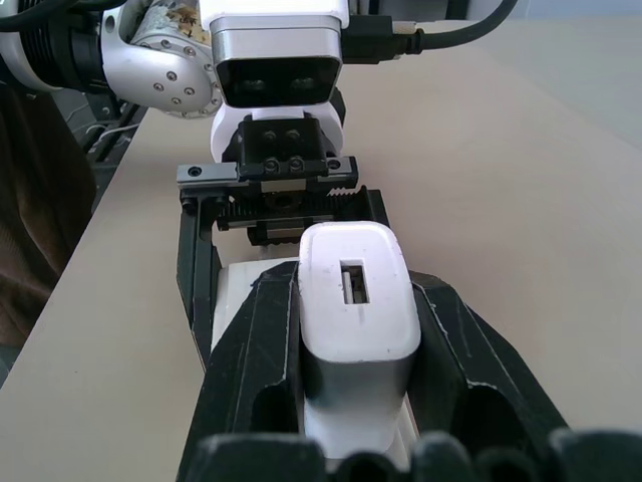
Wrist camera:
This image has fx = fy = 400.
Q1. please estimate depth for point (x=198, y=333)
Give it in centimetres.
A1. Close to 12.8 centimetres.

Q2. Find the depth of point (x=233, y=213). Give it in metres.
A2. 0.176 metres.

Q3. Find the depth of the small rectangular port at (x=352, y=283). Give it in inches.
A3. It's about 3.3 inches away.

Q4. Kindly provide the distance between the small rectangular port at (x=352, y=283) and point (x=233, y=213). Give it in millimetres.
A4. 106 millimetres

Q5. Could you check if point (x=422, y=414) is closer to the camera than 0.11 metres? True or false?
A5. True.

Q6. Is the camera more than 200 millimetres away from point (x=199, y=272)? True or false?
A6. False.

